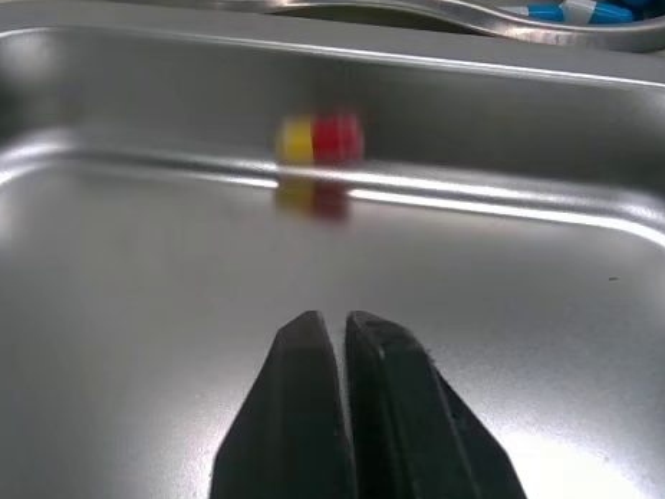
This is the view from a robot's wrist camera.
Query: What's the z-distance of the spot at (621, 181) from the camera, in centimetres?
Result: 12.7 cm
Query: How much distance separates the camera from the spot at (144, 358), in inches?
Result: 4.0 in
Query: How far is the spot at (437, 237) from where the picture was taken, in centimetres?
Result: 12.3 cm
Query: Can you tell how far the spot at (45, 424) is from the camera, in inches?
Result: 3.6 in
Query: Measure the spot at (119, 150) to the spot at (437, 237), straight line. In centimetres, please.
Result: 7.3 cm
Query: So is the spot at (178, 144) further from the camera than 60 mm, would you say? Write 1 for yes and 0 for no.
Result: 1
